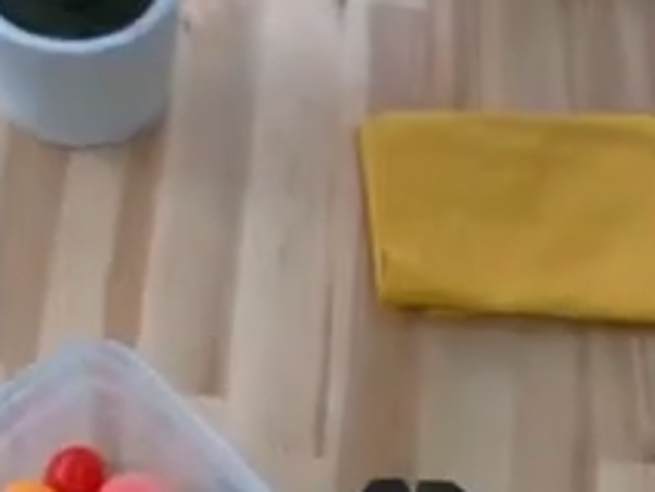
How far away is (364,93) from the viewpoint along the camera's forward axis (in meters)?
0.561

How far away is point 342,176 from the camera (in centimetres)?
53.3

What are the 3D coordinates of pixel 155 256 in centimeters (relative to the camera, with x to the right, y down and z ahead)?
(-8.5, 0.6, 49.5)

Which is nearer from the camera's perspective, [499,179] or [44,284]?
[44,284]

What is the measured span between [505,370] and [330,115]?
0.168 meters

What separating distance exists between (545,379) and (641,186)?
0.423ft

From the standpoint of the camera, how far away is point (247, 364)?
1.554 ft

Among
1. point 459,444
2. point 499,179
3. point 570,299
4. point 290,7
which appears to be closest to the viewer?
point 459,444

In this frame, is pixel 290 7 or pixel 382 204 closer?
pixel 382 204

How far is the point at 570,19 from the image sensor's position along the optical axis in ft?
1.998

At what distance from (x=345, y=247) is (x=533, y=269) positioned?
0.315 ft

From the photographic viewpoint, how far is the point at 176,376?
1.529ft

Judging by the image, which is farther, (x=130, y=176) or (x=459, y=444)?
(x=130, y=176)

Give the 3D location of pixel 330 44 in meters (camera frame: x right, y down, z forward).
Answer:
(0.002, -0.111, 0.574)

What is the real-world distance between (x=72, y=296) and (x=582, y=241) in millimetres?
261

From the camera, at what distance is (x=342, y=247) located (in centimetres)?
51.2

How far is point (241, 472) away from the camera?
0.365m

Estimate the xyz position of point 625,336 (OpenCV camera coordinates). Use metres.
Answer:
(0.153, 0.047, 0.509)

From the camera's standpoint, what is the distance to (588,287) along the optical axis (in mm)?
508

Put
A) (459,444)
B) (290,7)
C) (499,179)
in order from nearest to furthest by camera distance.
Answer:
(459,444) → (499,179) → (290,7)

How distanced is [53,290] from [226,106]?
13.8 centimetres

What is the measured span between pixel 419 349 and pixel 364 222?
0.074 meters

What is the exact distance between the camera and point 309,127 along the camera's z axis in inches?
21.42
